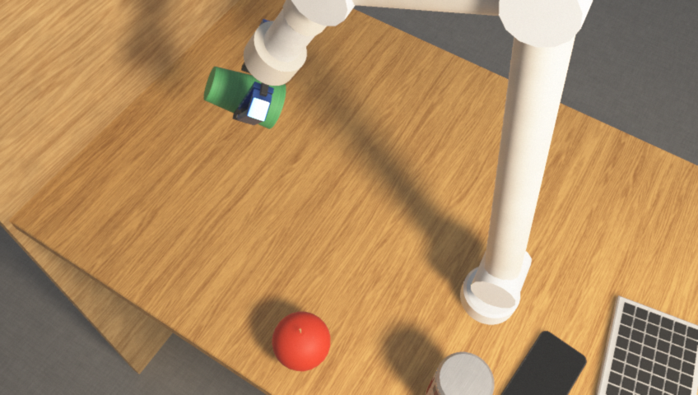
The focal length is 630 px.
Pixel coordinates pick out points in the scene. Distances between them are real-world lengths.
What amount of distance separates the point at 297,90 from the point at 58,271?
1.864 ft

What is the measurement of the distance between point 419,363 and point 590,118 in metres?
0.572

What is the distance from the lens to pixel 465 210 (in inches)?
41.47

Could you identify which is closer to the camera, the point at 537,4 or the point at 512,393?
the point at 537,4

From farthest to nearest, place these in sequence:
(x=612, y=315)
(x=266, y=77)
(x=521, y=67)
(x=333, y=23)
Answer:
(x=612, y=315) → (x=266, y=77) → (x=333, y=23) → (x=521, y=67)

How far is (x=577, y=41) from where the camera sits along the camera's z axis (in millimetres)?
2463

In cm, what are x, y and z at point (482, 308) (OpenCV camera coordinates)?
(19.6, 16.2, 92.7)

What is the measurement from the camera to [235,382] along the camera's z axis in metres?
1.744

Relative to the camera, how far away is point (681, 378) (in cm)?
90.1

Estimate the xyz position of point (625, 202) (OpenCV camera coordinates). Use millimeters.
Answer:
(469, 8, 1071)

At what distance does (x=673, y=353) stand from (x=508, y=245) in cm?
34.9

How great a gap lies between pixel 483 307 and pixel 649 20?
2.086 m

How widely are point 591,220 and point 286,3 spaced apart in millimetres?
655

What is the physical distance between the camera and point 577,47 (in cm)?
244.7

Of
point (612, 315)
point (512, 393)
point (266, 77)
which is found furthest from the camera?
point (612, 315)

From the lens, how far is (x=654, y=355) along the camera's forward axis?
3.015ft

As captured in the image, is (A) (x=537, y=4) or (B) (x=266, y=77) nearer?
(A) (x=537, y=4)

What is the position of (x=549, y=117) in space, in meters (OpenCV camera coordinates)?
(0.189, -0.076, 0.597)

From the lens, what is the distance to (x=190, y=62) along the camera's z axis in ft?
3.950

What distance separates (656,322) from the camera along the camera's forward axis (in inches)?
37.12

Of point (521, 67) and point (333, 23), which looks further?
point (333, 23)

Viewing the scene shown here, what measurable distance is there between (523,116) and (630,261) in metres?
0.538

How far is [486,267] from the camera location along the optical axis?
0.867 metres
